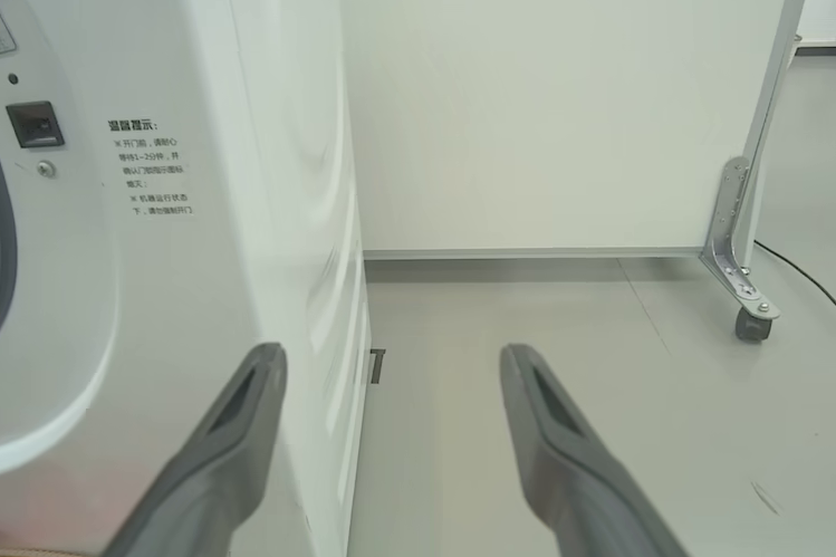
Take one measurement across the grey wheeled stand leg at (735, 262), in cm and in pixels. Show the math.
True size ~ 25.3 cm
Edges: (720, 184), (750, 341)
Apparent size = sqrt((750 - 720)**2 + (341 - 184)**2) = 160 px
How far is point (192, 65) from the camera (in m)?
0.225
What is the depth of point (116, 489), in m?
0.384
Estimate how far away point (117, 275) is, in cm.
28.2
